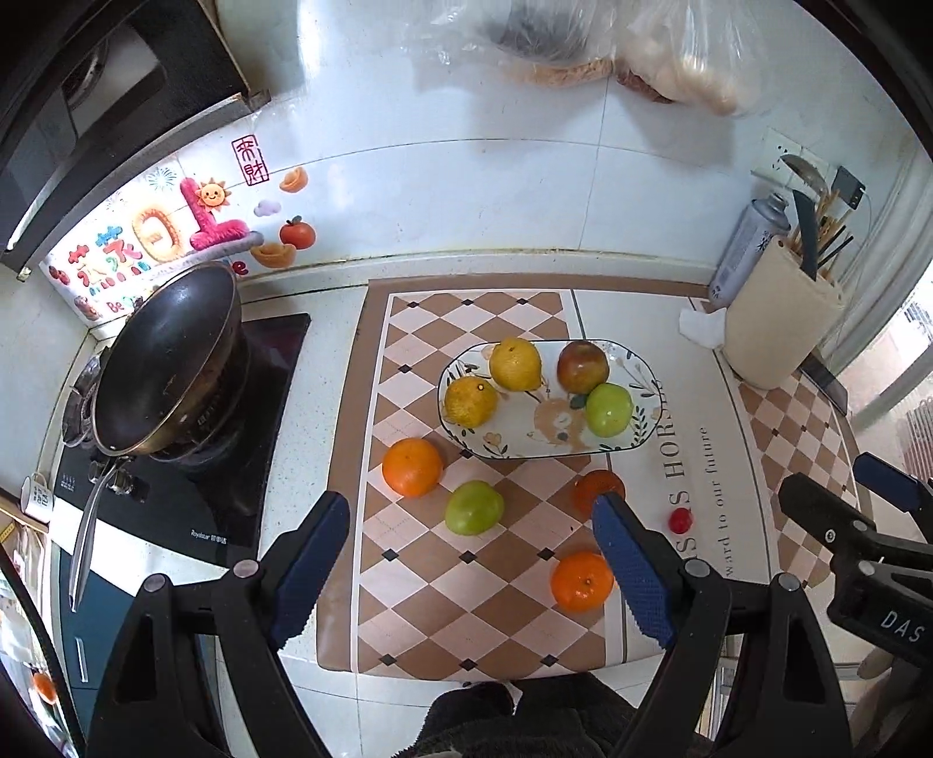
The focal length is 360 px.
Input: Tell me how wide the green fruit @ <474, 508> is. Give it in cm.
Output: 5.7 cm
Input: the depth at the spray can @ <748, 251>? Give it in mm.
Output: 392 mm
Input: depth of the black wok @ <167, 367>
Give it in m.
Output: 0.412 m
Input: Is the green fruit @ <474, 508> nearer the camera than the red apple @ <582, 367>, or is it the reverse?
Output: the green fruit
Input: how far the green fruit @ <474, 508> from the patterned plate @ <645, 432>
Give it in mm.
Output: 214 mm
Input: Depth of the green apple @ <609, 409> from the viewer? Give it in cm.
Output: 36.1 cm
